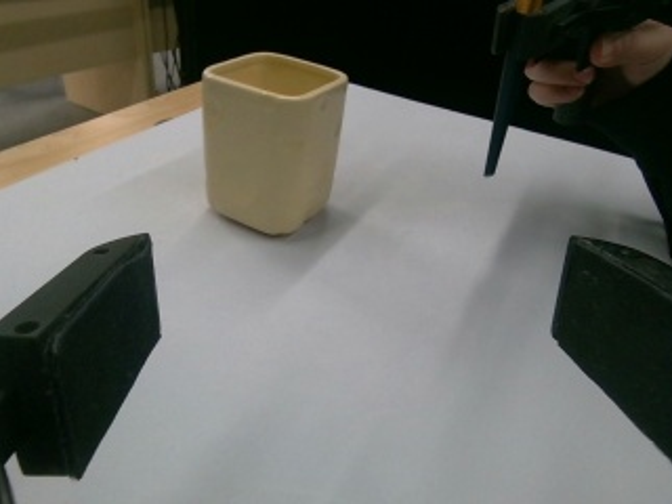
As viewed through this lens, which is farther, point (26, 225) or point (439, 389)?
point (26, 225)

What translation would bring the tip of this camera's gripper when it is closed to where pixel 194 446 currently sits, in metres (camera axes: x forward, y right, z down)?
(0.101, -0.071, 0.091)

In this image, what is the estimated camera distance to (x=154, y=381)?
0.24 meters

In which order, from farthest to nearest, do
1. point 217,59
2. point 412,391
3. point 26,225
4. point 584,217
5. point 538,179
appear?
1. point 217,59
2. point 538,179
3. point 584,217
4. point 26,225
5. point 412,391

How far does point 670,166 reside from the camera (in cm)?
35.4

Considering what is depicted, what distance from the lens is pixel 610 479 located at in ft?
0.76

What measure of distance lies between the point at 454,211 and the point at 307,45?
0.97 m

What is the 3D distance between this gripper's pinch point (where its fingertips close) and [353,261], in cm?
22.9

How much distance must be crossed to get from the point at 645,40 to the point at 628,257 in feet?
0.97

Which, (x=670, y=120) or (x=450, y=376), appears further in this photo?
(x=670, y=120)

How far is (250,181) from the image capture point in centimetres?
31.9

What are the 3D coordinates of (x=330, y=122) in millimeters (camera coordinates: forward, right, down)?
(323, -4, -91)

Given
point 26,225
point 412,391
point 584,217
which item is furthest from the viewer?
point 584,217

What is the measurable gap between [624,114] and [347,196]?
21.9 centimetres

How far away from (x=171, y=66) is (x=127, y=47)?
18.2cm

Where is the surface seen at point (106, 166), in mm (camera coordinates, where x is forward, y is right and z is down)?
(401, -209, -77)

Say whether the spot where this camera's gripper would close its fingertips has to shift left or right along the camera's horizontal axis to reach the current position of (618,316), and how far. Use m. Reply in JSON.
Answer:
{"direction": "right", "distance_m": 0.046}

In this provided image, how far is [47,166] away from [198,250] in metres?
0.23

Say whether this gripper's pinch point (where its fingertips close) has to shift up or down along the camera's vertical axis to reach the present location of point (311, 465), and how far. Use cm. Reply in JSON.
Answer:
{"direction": "down", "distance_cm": 9.9}

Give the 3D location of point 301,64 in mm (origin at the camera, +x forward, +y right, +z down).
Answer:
(344, -27, -143)

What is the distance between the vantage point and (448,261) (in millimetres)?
356

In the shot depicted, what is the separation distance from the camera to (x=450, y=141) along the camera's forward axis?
1.754ft

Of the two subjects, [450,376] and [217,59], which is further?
[217,59]

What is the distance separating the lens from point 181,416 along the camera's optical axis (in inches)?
8.79

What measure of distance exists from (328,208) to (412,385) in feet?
0.59

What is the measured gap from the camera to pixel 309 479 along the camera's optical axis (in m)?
0.21

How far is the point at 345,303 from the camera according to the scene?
0.30 metres
